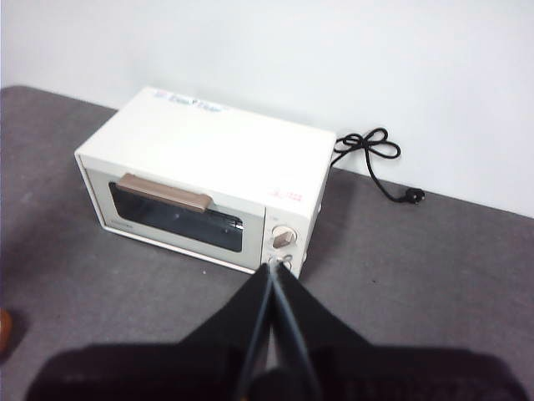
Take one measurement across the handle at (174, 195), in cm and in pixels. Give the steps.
Physical size ≈ 13.6 cm
Edges: (119, 180), (208, 205)
Size in the image = √((208 − 119)² + (205 − 180)²) = 92 px
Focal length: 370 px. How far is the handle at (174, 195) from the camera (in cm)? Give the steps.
Distance = focal length × physical size / size in the image = 370 × 13.6 / 92 = 54.7 cm
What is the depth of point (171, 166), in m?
0.551
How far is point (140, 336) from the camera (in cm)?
57.5
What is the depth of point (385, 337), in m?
0.615
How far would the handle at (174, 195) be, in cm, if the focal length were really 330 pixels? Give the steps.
Distance = focal length × physical size / size in the image = 330 × 13.6 / 92 = 48.8 cm
